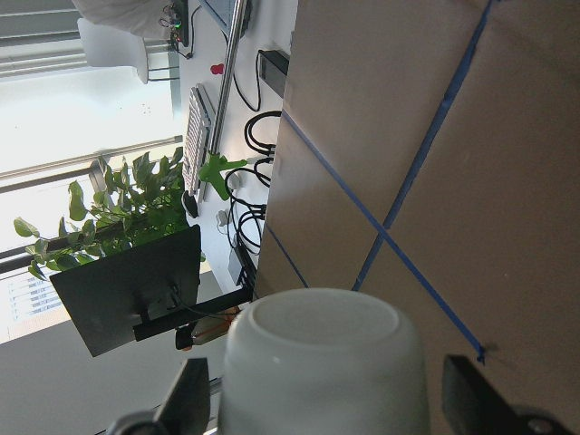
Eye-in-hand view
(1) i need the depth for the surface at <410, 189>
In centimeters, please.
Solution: roughly 42 centimeters
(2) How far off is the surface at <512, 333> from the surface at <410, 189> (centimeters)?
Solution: roughly 16 centimeters
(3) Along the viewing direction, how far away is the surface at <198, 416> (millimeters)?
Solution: roughly 136 millimeters
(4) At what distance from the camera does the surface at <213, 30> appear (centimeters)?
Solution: roughly 92 centimeters
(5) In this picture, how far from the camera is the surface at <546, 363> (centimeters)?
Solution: roughly 34 centimeters
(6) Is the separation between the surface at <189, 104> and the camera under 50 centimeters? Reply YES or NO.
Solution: NO
